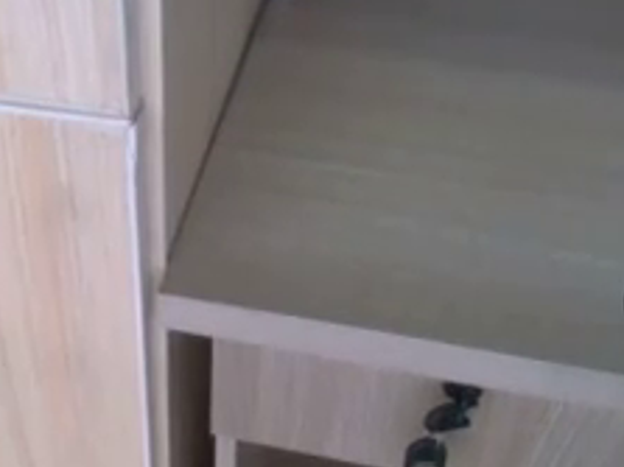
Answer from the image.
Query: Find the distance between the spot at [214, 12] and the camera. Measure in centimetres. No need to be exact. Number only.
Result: 49
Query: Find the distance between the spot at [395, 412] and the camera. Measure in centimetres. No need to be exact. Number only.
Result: 51
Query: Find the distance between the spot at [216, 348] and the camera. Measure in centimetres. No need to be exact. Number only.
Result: 50
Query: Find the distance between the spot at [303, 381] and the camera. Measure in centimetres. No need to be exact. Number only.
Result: 50
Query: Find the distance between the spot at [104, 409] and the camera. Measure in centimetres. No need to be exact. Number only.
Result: 53
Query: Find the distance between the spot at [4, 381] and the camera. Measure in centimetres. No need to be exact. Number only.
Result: 52
